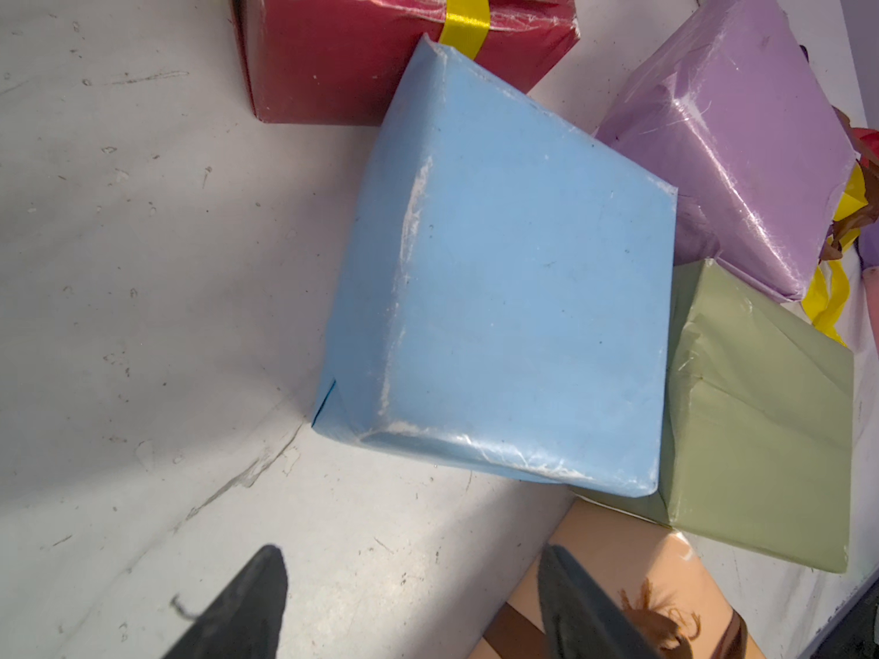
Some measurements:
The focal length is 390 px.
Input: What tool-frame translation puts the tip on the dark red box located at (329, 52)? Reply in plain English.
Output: Along the gripper's own axes, the dark red box located at (329, 52) is offset from the fingertips by 3.3 cm left, 11.3 cm up and 11.2 cm forward.
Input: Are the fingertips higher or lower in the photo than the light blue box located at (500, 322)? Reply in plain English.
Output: The fingertips are lower in the photo.
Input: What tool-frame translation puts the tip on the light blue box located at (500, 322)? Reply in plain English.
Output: Along the gripper's own axes, the light blue box located at (500, 322) is offset from the fingertips by 2.8 cm right, 3.2 cm up and 6.4 cm forward.
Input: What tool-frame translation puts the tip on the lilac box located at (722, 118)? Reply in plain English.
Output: Along the gripper's own axes, the lilac box located at (722, 118) is offset from the fingertips by 15.5 cm right, 9.4 cm up and 16.6 cm forward.
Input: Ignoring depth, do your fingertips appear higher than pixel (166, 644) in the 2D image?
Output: Yes.
